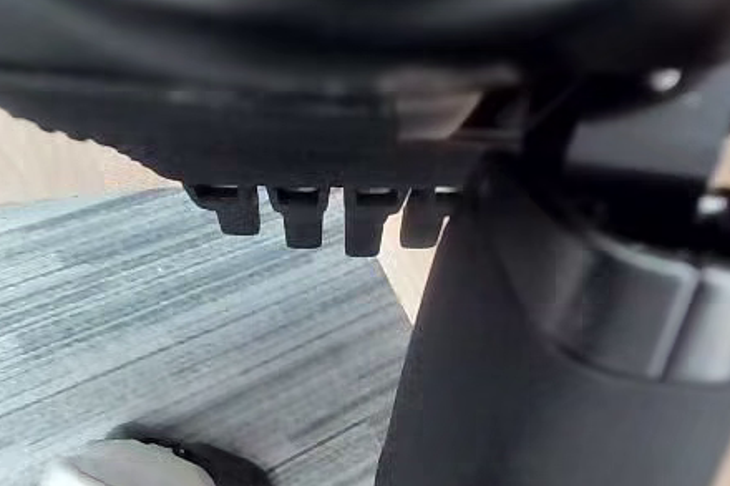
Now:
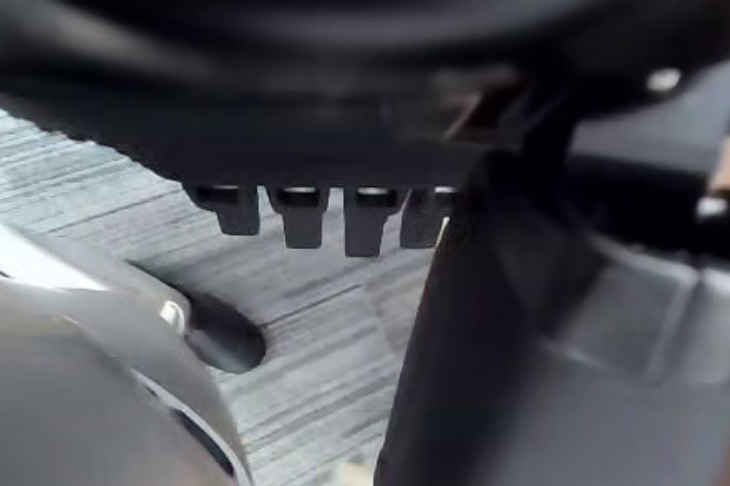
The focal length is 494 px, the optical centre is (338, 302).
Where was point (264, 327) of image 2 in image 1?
[271, 472]
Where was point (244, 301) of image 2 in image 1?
[249, 446]
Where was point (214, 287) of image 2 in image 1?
[217, 436]
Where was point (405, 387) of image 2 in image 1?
on the gripper
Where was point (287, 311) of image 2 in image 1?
[294, 452]
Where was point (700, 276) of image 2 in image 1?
on the gripper
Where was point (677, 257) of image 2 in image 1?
on the gripper
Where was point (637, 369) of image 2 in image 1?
on the gripper
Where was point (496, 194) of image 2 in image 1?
on the gripper
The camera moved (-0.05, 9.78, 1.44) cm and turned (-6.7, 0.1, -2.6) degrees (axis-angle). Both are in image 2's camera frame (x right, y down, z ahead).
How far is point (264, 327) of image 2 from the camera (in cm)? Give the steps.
In image 1: (271, 472)
Lens distortion: small
With the camera's turn undone = (271, 472) rotated by (6.7, -0.1, 2.6) degrees = (266, 407)
Shift in y = 407 - 327 = 80 px
Pixels from centre = 407 - 302 = 105 px
Depth = (focal length * move down - pixels from centre * move ahead) / shift = (494 * 9.78 - 105 * 1.44) / 80 = (4831.32 - 151.2) / 80 = 4680.12 / 80 = 58.5 cm
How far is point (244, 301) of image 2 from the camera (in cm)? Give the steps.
In image 1: (249, 446)
Lens distortion: small
With the camera's turn undone = (249, 446) rotated by (6.7, -0.1, 2.6) degrees = (245, 381)
Shift in y = 381 - 301 = 80 px
Pixels from centre = 381 - 302 = 79 px
Depth = (focal length * move down - pixels from centre * move ahead) / shift = (494 * 9.78 - 79 * 1.44) / 80 = (4831.32 - 113.76) / 80 = 4717.56 / 80 = 59.0 cm
